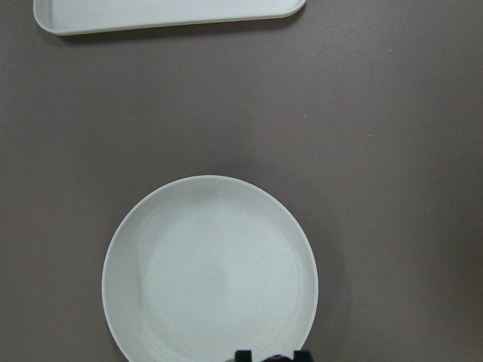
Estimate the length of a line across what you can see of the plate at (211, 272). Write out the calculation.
Real size: about 19.8 cm
Opposite edges: (103, 268), (316, 268)
Size in pixels = 316 - 103 = 213 px
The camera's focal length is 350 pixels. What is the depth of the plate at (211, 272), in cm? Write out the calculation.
Depth = focal length * real size / size in pixels = 350 * 19.8 / 213 = 32.5 cm
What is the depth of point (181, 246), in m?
0.349
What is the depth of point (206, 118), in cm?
37.1
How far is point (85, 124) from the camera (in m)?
0.379
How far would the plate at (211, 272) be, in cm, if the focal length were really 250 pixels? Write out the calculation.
Depth = focal length * real size / size in pixels = 250 * 19.8 / 213 = 23.2 cm
